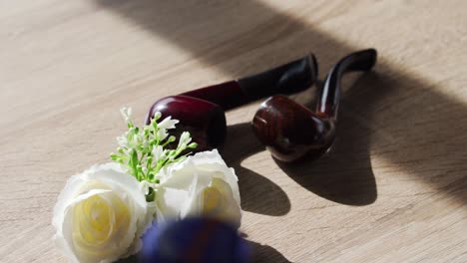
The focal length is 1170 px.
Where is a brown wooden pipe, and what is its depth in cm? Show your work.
Location: (230, 97)
Endpoints: (148, 123), (315, 67)
Span in the image = sqrt((315 - 148)**2 + (123 - 67)**2) = 176 px
Real span ~ 12.9 cm
Distance from the camera = focal length * real span / span in the image = 1170 * 12.9 / 176 = 85.8 cm
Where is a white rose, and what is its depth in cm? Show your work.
Location: (200, 189)
Endpoints: (158, 189), (237, 190)
Span in the image = sqrt((237 - 158)**2 + (190 - 189)**2) = 79 px
Real span ~ 4.7 cm
Distance from the camera = focal length * real span / span in the image = 1170 * 4.7 / 79 = 69.6 cm
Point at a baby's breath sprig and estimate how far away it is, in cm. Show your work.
Location: (150, 146)
Endpoints: (111, 154), (191, 138)
Span in the image = sqrt((191 - 111)**2 + (154 - 138)**2) = 82 px
Real span ~ 4.9 cm
Distance from the camera = focal length * real span / span in the image = 1170 * 4.9 / 82 = 69.9 cm
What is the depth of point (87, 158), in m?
0.842
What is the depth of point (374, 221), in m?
0.761
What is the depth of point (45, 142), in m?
0.863
